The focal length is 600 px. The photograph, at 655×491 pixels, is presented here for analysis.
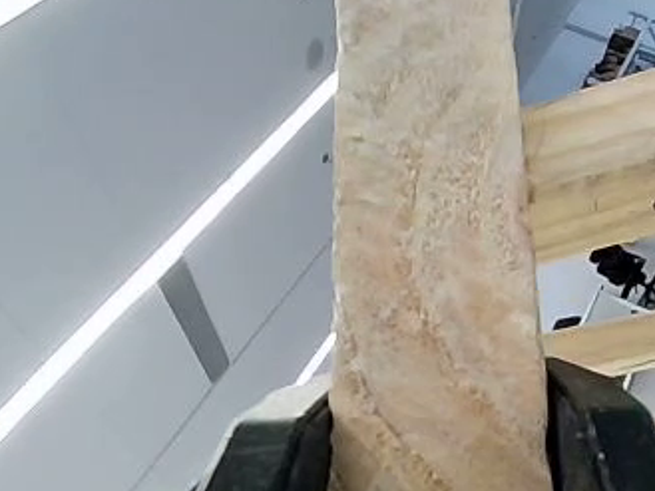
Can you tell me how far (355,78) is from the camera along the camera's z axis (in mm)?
107

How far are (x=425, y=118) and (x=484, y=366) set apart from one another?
0.04 meters

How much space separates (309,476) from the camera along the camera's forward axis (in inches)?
2.76

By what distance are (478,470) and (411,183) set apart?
0.150 feet

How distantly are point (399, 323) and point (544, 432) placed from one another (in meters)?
0.03

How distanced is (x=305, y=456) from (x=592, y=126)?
74 millimetres

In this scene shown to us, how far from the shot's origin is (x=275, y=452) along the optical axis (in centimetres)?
6.7

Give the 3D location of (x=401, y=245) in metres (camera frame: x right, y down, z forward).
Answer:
(0.011, 0.000, 0.092)

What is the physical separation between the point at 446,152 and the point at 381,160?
0.01 meters

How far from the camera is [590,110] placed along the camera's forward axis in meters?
0.10

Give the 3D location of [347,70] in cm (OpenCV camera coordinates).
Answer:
(0.4, -2.9, 10.8)

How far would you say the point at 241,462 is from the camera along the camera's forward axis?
66 millimetres

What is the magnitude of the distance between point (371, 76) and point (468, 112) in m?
0.02

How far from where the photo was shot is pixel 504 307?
0.09 m

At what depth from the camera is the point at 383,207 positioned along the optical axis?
0.313 ft

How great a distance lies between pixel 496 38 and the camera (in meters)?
0.11

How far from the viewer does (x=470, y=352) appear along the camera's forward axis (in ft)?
0.27

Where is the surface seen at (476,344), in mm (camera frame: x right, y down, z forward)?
(21, 14, 84)
